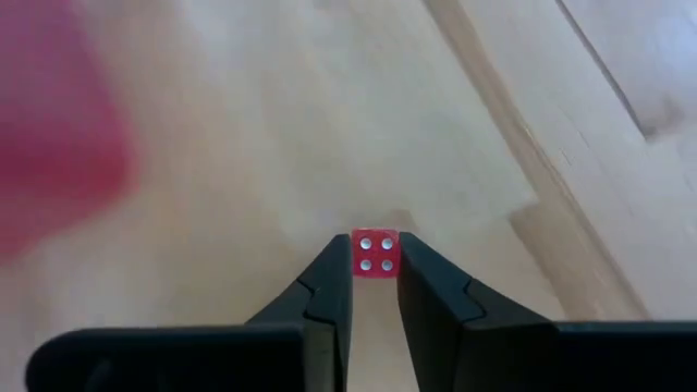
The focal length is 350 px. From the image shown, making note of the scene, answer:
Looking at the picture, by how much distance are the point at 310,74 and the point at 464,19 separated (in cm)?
6.2

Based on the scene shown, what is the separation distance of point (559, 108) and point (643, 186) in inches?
1.54

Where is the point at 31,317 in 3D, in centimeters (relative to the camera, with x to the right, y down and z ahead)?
(-11.9, 4.6, 13.2)

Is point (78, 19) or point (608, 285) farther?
point (78, 19)

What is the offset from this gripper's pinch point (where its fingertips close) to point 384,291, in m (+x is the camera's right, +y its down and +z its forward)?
(0.003, 0.015, 0.015)

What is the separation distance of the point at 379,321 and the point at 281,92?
92 millimetres

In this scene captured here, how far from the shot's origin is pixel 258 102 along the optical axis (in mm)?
135

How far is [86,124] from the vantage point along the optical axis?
0.455 ft

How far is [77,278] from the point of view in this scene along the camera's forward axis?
13.3 cm

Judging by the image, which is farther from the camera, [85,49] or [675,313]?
[85,49]

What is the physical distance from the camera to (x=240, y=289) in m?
0.128

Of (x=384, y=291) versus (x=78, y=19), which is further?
(x=78, y=19)

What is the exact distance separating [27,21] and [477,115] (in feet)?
0.608

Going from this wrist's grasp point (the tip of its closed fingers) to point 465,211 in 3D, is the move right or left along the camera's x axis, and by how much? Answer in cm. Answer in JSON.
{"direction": "right", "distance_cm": 3.2}

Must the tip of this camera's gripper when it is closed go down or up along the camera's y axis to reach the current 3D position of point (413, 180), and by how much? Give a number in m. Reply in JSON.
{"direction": "up", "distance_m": 0.024}

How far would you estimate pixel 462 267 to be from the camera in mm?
123

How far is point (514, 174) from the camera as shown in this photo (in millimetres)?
125

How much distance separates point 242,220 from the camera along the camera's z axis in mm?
131

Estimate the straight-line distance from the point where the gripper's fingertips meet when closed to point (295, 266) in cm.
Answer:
3.5

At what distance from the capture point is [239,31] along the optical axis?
139 millimetres

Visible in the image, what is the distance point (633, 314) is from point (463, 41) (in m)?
0.111

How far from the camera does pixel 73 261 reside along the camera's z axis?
5.26 inches

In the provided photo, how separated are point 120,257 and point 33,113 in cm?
7.0

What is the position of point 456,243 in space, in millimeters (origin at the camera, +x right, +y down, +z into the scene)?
(39, 17, 124)

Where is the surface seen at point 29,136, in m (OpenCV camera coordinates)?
(-0.126, -0.023, 0.140)
